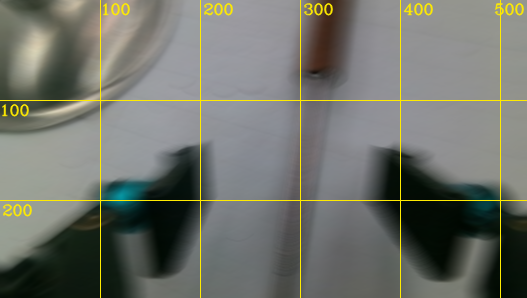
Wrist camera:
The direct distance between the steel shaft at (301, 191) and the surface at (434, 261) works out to 2.2 in.
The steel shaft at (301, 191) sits 4.6 in from the camera.
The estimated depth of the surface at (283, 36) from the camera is 6.0 in.
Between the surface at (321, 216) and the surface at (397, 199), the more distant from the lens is the surface at (321, 216).
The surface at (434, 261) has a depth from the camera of 2.7 in.
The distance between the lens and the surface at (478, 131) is 4.9 in.
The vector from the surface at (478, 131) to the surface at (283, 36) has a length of 4.3 in.
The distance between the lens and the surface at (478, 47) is 5.5 in.
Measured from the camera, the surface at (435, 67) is 5.4 in away.
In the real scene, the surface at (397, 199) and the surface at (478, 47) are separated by 4.5 in, point to point.
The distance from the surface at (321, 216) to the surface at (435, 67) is 3.8 in.
